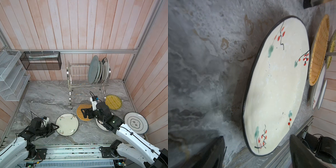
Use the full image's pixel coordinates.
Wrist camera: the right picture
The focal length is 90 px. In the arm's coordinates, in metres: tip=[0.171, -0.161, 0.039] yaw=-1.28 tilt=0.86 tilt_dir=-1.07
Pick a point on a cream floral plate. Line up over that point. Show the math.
Cream floral plate: at (276, 87)
Spot straight below the gripper: (247, 135)
Offset right in the image: about 0.076 m
Offset up in the image: about 0.030 m
Image right, in the arm's axes = (cos(yaw), sin(yaw)) = (cos(-1.28), sin(-1.28)) = (0.287, -0.958)
Image up, in the arm's axes = (-sin(yaw), cos(yaw)) = (0.958, 0.287)
Move = offset right * image right + offset up * image up = 0.076 * (0.287, -0.958) + 0.030 * (0.958, 0.287) = (0.051, -0.064) m
Goal = tip + move = (0.171, -0.161) + (0.051, -0.064) = (0.222, -0.225) m
Distance to move = sqrt(0.051^2 + (-0.064)^2) = 0.082 m
Lined up to begin with (within 0.02 m)? 0.082 >= 0.02, so no
